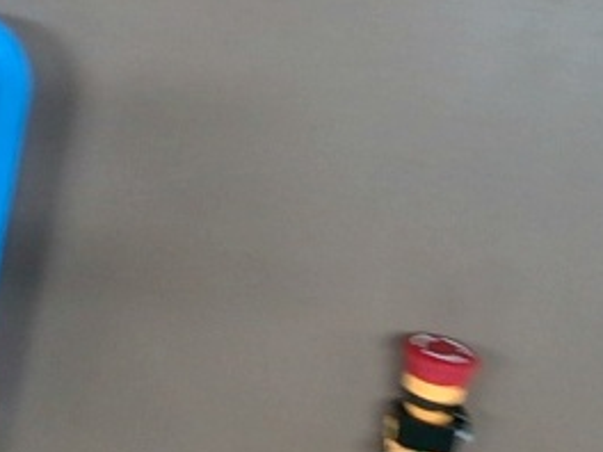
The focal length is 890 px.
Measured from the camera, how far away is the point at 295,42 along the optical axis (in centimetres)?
44.7

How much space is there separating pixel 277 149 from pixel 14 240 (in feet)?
0.49

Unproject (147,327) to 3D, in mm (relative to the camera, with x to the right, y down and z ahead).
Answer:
(-83, 54, 478)

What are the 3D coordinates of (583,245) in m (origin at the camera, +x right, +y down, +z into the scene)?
(0.146, 0.010, 0.466)

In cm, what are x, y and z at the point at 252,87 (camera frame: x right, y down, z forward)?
(-2.6, -7.1, 45.2)

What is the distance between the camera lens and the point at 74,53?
0.45 meters

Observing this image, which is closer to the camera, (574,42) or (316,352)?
(574,42)

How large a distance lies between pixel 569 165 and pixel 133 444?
27.7cm

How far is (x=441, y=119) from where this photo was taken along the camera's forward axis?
45.4cm

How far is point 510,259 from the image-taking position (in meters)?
0.47

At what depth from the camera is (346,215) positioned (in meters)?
0.46

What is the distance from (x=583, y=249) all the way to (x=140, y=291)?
0.768ft

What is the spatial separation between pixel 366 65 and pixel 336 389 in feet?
0.57

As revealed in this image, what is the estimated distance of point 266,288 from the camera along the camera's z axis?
1.550 feet

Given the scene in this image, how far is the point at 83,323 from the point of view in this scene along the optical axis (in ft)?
1.57

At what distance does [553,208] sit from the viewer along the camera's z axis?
462mm

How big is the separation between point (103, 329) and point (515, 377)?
0.728 ft

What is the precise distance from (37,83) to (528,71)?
25.3cm

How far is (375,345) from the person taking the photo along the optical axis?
1.567 feet
